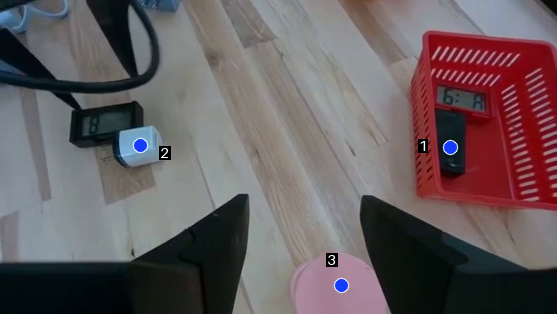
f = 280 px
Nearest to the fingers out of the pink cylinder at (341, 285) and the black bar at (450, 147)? pink cylinder
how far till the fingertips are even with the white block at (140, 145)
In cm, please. 13.6
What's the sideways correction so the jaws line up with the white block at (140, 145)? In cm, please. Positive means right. -13.1
